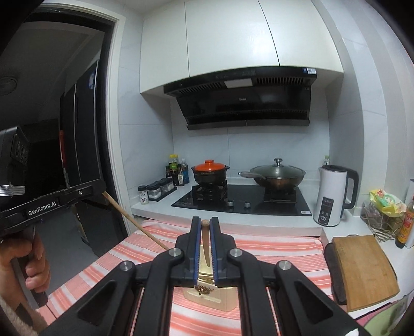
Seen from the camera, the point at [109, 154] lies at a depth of 78 cm.
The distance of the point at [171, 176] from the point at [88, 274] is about 93 cm.
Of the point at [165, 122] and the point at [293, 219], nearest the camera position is the point at [293, 219].
